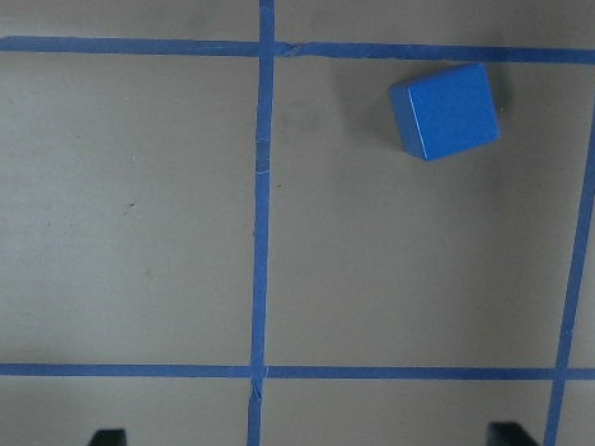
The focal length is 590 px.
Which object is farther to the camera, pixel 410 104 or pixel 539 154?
pixel 539 154

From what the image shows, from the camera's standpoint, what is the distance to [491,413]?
0.481 metres

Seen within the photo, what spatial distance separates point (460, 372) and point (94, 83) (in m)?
0.348

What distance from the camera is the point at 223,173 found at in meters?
0.419

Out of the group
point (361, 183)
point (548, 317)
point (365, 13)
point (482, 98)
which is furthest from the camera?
point (548, 317)

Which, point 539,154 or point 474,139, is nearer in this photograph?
point 474,139

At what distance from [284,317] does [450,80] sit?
0.205 m

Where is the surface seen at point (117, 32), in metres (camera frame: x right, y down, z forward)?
(-0.121, -0.128, 0.391)

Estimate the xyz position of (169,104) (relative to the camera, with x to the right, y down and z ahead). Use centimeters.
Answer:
(-8.8, -8.2, 40.5)

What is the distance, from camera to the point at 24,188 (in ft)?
1.341

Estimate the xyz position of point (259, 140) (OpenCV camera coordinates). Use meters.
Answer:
(-0.027, -0.058, 0.416)

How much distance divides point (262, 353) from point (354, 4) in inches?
10.29

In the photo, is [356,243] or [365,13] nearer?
[365,13]

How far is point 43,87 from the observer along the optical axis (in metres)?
0.395

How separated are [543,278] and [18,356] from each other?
15.83 inches

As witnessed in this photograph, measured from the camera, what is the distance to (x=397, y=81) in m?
0.416

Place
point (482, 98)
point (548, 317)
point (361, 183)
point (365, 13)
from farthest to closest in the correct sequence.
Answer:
point (548, 317)
point (361, 183)
point (365, 13)
point (482, 98)

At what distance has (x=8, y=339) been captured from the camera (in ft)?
1.420

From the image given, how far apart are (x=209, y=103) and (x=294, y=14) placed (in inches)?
3.26

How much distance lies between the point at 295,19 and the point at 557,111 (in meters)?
0.196

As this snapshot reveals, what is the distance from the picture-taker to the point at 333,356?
0.459 meters

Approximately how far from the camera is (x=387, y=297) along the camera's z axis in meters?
0.452

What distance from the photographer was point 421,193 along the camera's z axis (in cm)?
43.5
